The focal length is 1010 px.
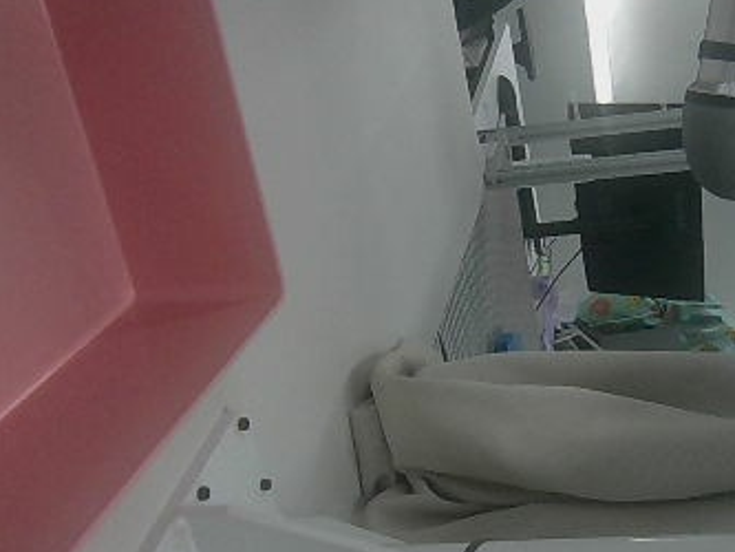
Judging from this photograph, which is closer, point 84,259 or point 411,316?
point 84,259

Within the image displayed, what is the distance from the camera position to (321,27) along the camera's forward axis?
1080 mm

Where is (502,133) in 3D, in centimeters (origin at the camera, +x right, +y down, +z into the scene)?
(27.2, -28.9, 205.4)

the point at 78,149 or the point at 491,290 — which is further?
the point at 491,290

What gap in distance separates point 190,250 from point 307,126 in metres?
0.383

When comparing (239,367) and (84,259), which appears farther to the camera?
(239,367)

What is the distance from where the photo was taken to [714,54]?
121.1cm

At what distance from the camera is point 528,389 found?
3.331 ft

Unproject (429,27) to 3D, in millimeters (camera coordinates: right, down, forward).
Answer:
(93, -370, 1537)

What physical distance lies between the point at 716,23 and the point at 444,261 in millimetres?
513

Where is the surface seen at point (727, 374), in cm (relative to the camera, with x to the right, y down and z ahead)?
(37.9, 10.3, 103.6)

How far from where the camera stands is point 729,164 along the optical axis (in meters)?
1.245

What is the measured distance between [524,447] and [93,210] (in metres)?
0.508

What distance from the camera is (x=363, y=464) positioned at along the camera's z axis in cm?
106.1

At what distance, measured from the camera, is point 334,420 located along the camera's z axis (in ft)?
3.303

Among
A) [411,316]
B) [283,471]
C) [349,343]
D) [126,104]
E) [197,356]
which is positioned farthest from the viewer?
[411,316]

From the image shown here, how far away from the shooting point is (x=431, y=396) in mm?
1001

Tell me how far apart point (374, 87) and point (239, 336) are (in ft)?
2.277

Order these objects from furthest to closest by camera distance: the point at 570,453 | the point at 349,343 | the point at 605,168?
the point at 605,168, the point at 349,343, the point at 570,453

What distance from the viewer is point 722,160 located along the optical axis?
124.5 cm

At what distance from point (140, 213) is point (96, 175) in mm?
34

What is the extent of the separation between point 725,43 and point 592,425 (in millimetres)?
520

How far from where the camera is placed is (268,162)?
91.6 cm
